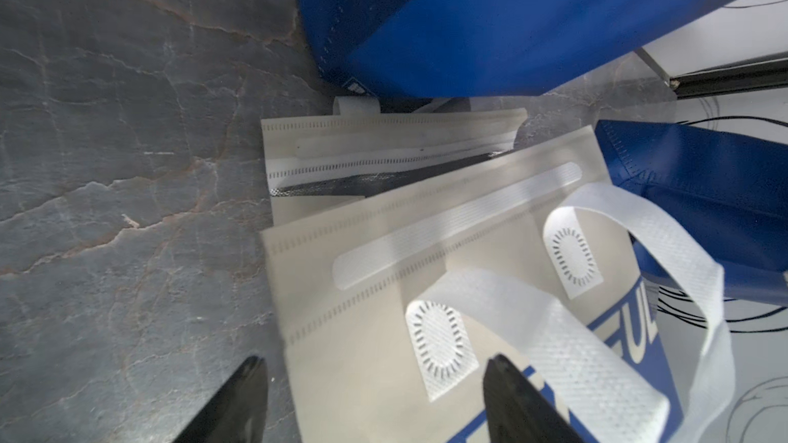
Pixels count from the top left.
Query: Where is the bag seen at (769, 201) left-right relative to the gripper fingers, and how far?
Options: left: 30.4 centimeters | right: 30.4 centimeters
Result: right: 30.4 centimeters
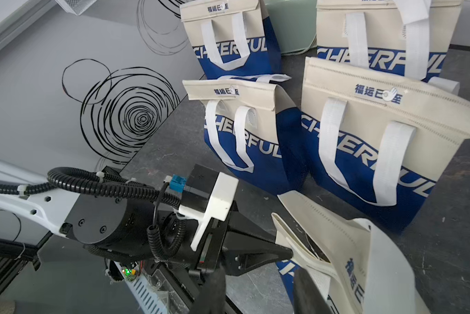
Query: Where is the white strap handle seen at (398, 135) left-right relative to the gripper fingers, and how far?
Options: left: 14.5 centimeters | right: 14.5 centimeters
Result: right: 14.5 centimeters
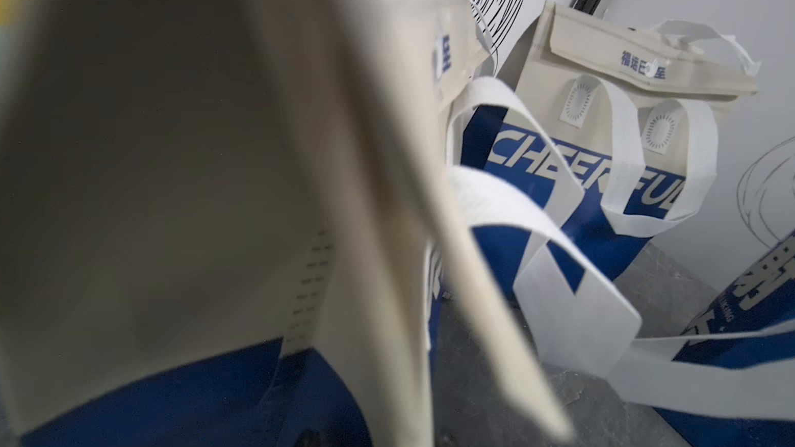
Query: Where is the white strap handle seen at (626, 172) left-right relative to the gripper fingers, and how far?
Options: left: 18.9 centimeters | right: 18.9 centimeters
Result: right: 18.9 centimeters
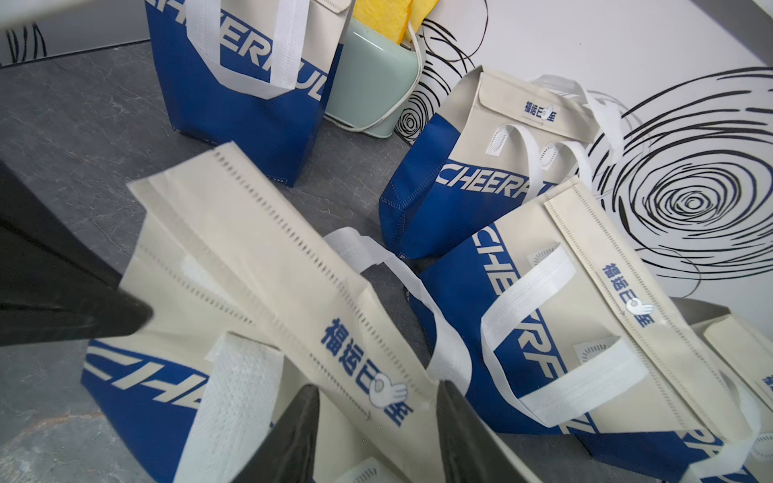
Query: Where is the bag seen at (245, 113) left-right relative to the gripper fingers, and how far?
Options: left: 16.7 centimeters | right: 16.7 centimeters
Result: left: 16.7 centimeters
